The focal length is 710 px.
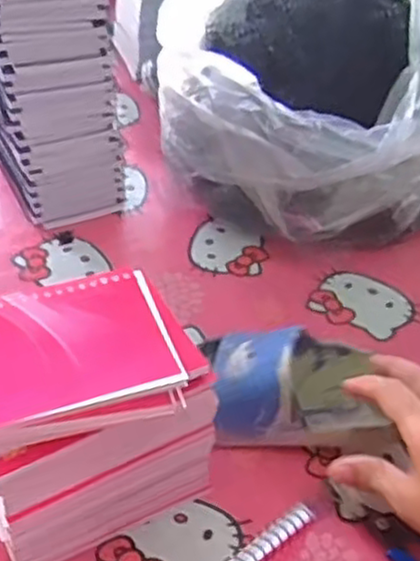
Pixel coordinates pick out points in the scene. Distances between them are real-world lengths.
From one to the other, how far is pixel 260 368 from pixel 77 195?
10.79 inches

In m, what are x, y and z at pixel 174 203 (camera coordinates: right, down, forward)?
(-0.036, -0.076, 0.707)

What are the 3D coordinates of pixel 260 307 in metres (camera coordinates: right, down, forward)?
(0.042, 0.023, 0.595)

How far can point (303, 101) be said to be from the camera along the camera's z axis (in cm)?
61.0

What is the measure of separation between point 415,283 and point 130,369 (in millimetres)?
368

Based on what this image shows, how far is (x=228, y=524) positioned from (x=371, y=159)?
0.299 meters

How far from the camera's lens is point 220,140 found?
60.7cm

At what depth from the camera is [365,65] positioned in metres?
0.613

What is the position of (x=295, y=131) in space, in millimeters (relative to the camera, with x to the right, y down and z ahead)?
(67, -115, 562)

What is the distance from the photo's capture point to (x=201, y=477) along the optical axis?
445 mm

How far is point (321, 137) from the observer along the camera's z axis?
56.2cm

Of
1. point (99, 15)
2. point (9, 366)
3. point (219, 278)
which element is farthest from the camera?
point (219, 278)

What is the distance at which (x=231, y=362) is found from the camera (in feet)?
1.596

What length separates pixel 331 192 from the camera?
1.948 ft

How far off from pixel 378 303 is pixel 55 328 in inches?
13.34

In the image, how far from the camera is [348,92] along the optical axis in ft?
1.968

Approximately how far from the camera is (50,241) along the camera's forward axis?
64.0 cm

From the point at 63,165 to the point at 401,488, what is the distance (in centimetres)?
39.6

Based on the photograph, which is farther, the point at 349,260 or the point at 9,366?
the point at 349,260

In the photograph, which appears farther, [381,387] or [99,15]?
[99,15]

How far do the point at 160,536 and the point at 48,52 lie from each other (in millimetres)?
375

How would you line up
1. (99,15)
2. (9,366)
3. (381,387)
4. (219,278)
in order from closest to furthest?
(9,366), (381,387), (99,15), (219,278)

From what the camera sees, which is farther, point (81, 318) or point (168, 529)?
point (168, 529)
